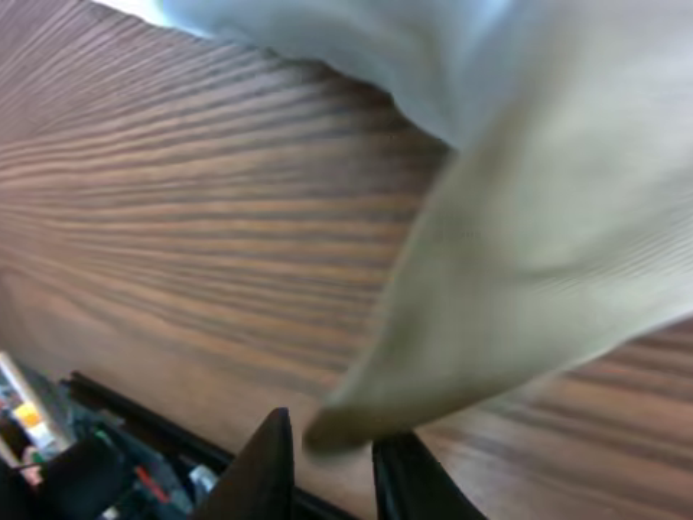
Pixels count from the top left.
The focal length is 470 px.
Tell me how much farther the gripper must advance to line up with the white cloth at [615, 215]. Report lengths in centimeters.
Approximately 2.0 cm.
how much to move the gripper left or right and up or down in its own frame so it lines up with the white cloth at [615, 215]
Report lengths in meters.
It's 0.056 m right and 0.039 m up.
